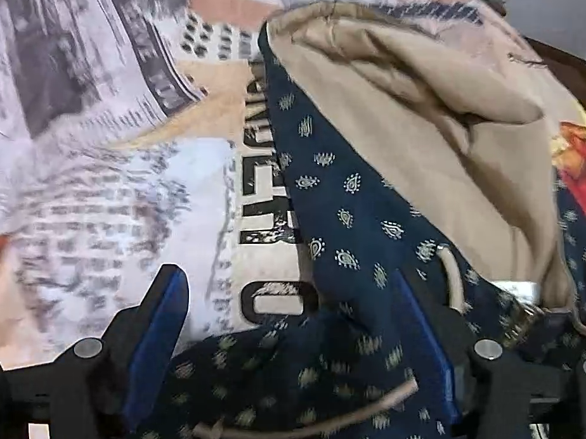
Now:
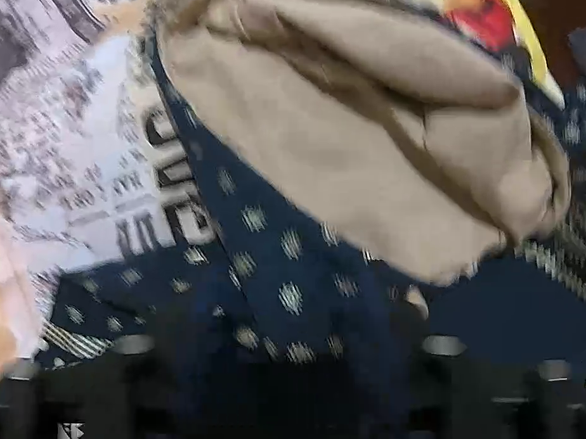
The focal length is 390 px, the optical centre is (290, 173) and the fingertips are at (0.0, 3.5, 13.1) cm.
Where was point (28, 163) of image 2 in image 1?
[76, 280]
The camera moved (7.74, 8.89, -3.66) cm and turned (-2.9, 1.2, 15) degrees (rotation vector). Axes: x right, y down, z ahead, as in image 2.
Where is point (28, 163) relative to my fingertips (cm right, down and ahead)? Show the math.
Same point in image 1: (76, 280)
Lens distortion: too large to triangulate
Depth by eye ≈ 22.9 cm
Right of the camera ≈ -18.4 cm
Down from the camera ≈ -0.7 cm
Offset = (right, down, depth) - fingertips = (-18.4, -0.7, 22.9) - (0.0, 3.5, 13.1) = (-18.4, -4.2, 9.8) cm
Between the fingers? no
